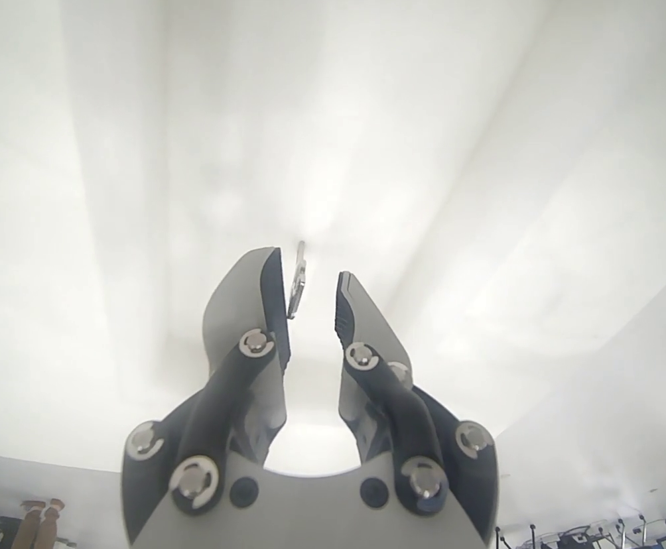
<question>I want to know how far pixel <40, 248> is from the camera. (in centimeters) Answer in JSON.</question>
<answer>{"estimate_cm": 16.0}</answer>
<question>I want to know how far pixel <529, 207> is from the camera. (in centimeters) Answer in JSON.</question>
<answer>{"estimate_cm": 17.0}</answer>
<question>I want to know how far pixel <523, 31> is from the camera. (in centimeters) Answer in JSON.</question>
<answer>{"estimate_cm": 12.0}</answer>
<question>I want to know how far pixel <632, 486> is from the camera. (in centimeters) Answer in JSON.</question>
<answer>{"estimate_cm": 288.8}</answer>
